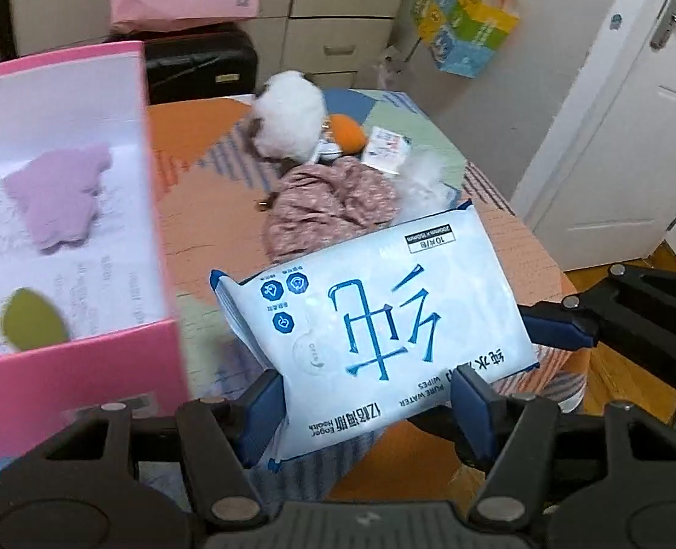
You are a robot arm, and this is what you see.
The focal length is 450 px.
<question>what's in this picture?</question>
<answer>A black and blue gripper is holding a white and blue wipes packet above a table with a colorful patterned cloth, next to a pink box and a few soft items.</answer>
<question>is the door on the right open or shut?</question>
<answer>looks shut</answer>
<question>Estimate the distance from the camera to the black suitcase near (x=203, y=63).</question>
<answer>0.819 meters</answer>
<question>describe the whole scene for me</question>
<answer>It's an indoor room with a table covered by a multicolored patterned cloth, holding a pink box, a plush toy and a bunched pink patterned fabric item. A gripper in the foreground has a packet of wipes between its fingers. Behind the table are drawers, a black case, a colorful bag by the wall and a white door.</answer>
